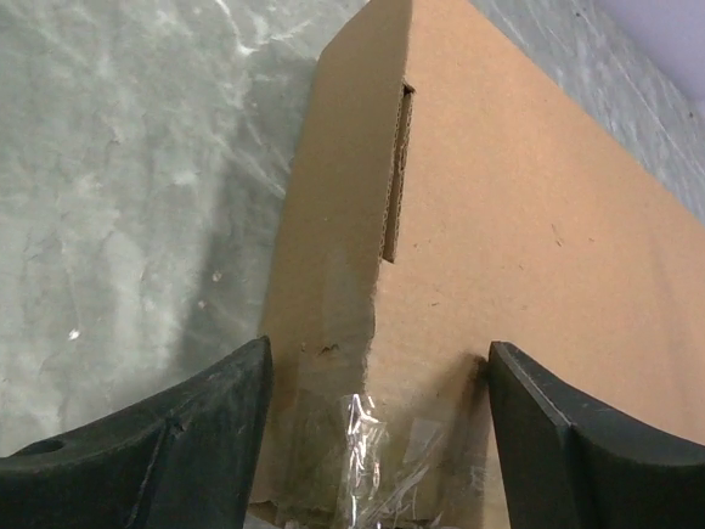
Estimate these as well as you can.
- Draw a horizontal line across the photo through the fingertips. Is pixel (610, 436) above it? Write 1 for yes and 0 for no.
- 0
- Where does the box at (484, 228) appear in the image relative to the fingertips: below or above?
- above
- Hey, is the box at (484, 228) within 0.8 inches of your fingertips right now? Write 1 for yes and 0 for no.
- 0
